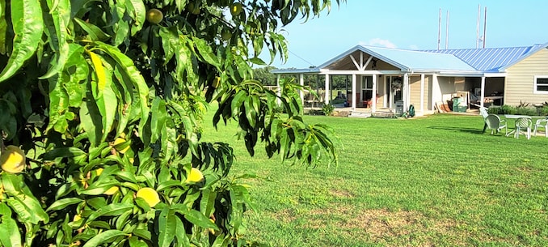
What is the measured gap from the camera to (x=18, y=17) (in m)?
0.85

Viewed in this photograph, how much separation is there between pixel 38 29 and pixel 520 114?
78.4 feet

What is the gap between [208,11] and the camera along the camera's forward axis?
87.4 inches

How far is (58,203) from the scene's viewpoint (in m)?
1.39

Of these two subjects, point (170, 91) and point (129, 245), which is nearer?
point (129, 245)

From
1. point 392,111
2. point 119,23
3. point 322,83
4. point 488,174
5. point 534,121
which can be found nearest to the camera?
point 119,23

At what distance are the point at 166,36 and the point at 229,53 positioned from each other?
440 mm

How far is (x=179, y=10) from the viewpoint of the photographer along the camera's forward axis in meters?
1.81

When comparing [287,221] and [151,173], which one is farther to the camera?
[287,221]

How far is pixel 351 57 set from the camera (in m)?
25.9

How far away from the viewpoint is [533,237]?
17.5 feet

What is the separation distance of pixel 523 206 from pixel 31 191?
21.6 feet

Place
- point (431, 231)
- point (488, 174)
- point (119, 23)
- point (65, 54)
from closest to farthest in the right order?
point (65, 54) < point (119, 23) < point (431, 231) < point (488, 174)

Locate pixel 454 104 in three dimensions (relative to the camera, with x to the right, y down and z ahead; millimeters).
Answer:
(9458, -987, 25830)

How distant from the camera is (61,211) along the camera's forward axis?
1530 mm

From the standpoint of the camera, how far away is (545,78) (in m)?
24.8

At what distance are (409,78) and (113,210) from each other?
86.0 ft

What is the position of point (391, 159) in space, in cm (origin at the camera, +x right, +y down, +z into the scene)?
(254, 78, 1075)

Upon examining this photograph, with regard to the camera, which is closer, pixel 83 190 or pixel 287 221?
pixel 83 190

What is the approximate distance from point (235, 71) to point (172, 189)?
2.01 feet

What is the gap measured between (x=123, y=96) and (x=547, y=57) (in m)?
28.0

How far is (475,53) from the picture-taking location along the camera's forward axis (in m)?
30.9

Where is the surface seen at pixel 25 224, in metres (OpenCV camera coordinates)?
(-0.64, 0.27, 1.43)
